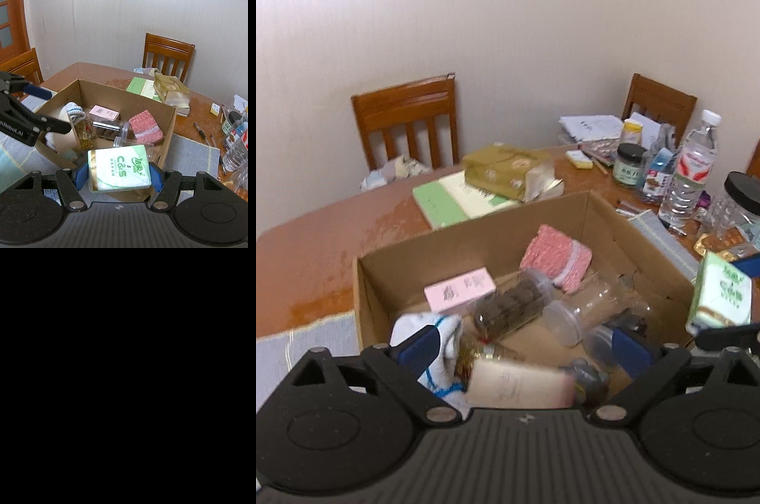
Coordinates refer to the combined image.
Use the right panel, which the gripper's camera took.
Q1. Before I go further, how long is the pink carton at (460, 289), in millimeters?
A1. roughly 80 mm

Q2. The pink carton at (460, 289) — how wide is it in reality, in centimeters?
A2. roughly 5 cm

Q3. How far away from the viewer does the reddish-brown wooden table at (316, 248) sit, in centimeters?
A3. roughly 42 cm

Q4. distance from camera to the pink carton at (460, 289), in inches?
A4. roughly 13 in

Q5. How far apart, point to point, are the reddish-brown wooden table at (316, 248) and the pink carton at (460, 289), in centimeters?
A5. roughly 31 cm

